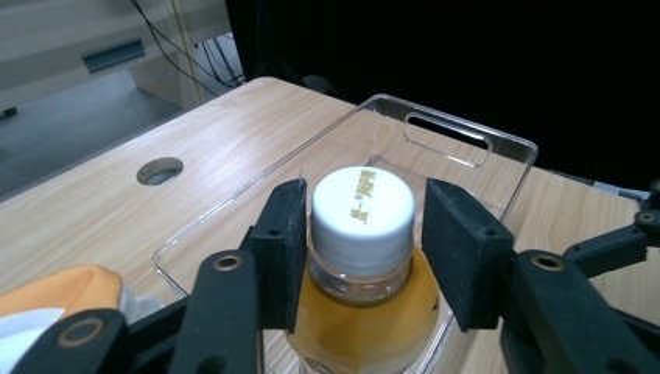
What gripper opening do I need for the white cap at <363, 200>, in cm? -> 3 centimetres
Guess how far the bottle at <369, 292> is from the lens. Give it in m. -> 0.09 metres
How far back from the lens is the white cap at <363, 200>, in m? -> 0.09 metres
